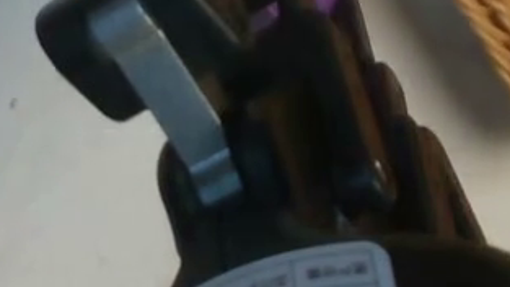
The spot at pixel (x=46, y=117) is 0 millimeters above the table.
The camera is 340 millimeters above the table.
